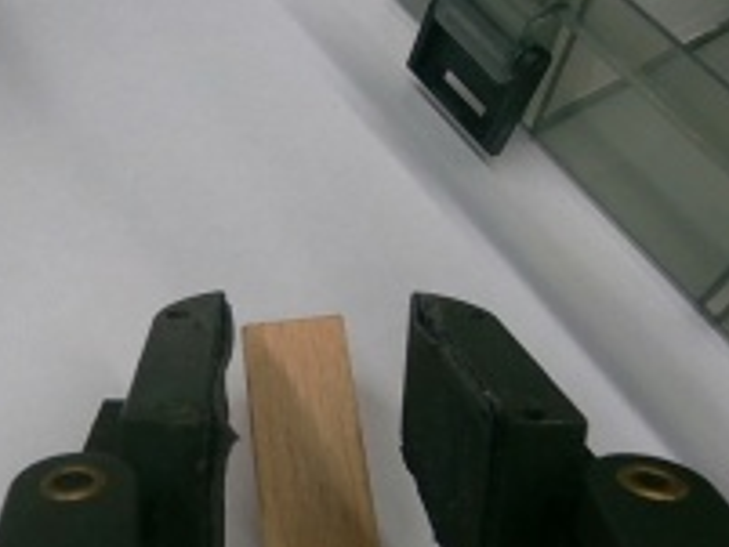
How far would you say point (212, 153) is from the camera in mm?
157

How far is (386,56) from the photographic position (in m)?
0.173

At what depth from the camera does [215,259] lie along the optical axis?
0.477ft

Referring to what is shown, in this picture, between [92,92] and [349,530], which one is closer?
[349,530]

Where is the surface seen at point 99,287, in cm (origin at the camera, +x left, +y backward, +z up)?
(4.9, -14.1, -0.3)

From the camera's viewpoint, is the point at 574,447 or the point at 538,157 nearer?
the point at 574,447

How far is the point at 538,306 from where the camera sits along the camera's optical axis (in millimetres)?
146

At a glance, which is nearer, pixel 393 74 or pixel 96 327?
pixel 96 327

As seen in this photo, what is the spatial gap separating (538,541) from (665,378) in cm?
8.1

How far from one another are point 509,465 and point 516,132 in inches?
4.26

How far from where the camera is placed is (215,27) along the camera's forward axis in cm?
17.4

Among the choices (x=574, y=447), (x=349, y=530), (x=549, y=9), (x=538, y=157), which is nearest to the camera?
(x=574, y=447)

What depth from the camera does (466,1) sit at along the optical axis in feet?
0.469

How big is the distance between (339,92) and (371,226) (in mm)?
34

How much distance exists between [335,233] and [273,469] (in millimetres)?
58

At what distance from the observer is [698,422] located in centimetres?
13.8

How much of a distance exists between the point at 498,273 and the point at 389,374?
0.095 feet

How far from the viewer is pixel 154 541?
6.2 centimetres

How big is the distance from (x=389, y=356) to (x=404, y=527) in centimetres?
2.9

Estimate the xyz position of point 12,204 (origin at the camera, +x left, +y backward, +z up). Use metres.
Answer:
(0.069, -0.148, 0.014)

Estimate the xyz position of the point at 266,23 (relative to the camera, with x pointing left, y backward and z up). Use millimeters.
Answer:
(22, -176, 55)

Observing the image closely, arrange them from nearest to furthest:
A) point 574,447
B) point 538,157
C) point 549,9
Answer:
1. point 574,447
2. point 549,9
3. point 538,157

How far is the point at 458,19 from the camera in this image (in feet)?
0.480
